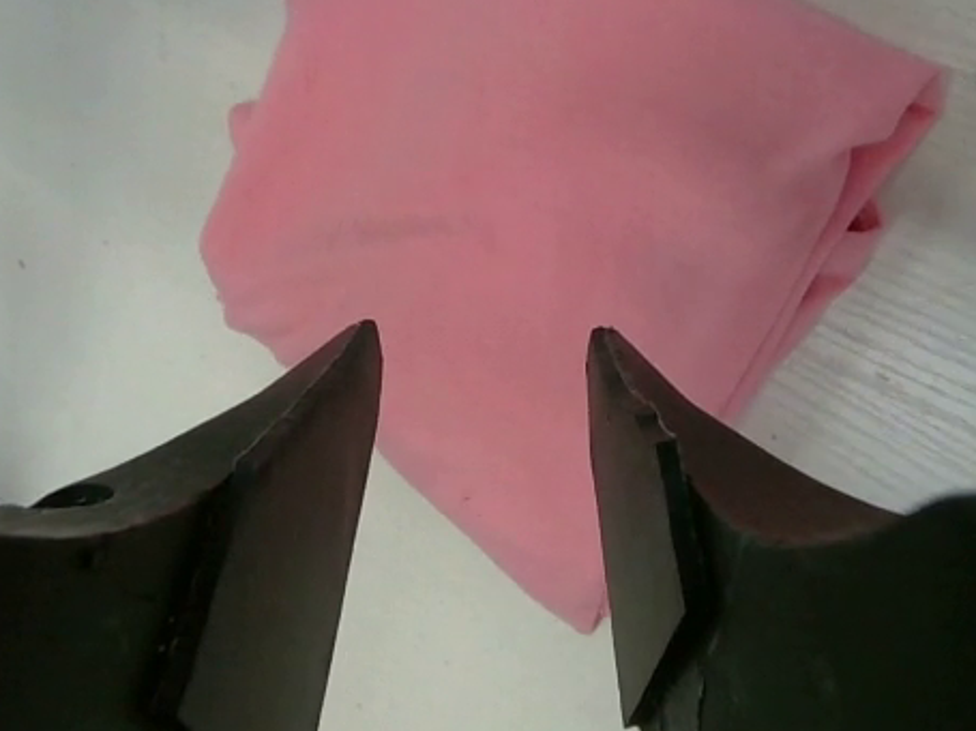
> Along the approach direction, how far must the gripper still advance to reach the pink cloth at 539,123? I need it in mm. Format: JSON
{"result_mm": 106}
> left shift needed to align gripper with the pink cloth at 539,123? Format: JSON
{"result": false}
